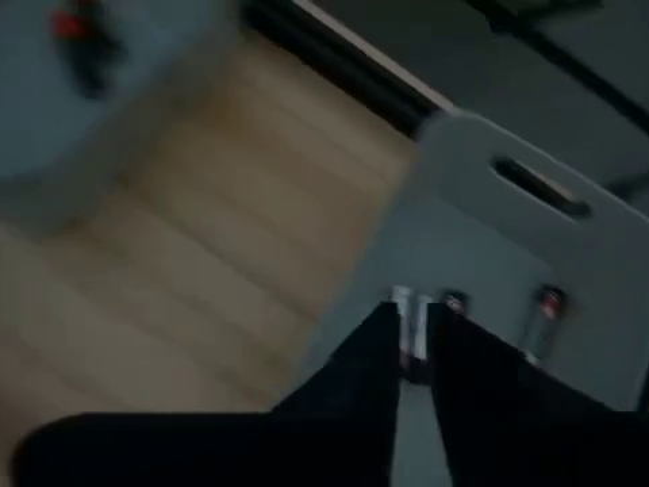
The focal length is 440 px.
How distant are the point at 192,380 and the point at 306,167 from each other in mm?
135

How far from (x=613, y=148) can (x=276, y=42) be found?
1.371 m

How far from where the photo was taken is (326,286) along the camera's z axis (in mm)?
252

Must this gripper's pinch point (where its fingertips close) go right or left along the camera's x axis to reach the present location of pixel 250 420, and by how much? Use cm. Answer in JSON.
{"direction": "left", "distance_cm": 2.8}

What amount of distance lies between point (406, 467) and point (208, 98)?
0.241 metres

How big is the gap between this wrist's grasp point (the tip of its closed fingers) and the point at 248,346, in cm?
15.3

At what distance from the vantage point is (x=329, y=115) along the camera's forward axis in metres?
0.277

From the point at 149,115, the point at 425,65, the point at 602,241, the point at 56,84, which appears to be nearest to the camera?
the point at 602,241

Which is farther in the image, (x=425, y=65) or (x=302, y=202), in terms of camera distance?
(x=425, y=65)

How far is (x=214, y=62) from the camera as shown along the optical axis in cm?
26.5

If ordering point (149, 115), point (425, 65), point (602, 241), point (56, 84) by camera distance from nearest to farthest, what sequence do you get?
point (602, 241) → point (149, 115) → point (56, 84) → point (425, 65)

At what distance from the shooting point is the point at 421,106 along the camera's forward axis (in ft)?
0.861

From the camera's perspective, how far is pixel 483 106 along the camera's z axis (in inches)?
50.28

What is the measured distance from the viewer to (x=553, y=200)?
22.7cm

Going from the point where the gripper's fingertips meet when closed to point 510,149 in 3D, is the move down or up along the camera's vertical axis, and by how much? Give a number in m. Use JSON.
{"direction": "up", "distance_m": 0.064}

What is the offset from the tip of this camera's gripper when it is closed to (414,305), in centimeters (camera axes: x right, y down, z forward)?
(3.0, 1.7, 14.2)

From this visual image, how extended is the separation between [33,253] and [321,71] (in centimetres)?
19.2

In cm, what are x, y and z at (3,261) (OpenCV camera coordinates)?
(-16.4, 1.0, 24.3)

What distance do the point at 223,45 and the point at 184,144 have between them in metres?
0.062

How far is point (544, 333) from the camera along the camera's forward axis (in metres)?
0.241

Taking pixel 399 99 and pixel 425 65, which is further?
pixel 425 65

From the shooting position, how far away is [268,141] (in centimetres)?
27.0

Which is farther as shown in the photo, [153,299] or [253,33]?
[253,33]

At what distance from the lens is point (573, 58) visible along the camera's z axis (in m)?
1.342

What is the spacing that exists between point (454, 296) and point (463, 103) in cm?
117.3

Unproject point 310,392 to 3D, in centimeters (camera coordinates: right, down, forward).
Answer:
(-0.2, 2.1, 6.2)

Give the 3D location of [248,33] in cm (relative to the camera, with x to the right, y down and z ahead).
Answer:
(-4.8, -13.4, 28.6)
